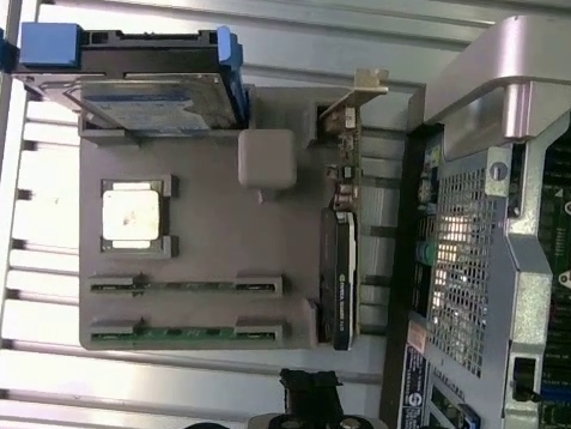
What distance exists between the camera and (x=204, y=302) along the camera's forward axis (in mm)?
369

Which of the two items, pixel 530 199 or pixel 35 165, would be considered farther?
pixel 35 165

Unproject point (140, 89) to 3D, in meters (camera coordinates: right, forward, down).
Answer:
(-0.076, 0.245, -0.065)

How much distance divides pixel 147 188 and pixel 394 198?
0.194 m

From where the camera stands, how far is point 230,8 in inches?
15.09

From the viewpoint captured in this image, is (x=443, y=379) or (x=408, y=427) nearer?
(x=443, y=379)

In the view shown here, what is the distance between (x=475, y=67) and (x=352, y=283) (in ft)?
0.475

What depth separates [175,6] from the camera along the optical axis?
0.383 metres

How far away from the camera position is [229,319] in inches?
14.53

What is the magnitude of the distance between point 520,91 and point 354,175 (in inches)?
4.40

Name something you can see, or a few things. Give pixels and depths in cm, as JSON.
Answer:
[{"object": "holder", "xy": [214, 231], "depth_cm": 37.2}]

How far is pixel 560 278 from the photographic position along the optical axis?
0.364 metres

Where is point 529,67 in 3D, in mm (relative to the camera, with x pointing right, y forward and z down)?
(113, 216, -68)

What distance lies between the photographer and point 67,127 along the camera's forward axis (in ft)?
1.242

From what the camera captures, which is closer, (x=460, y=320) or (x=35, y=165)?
(x=460, y=320)

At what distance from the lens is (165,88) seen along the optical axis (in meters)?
0.244

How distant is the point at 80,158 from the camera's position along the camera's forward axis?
14.66 inches

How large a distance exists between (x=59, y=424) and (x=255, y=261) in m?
0.203
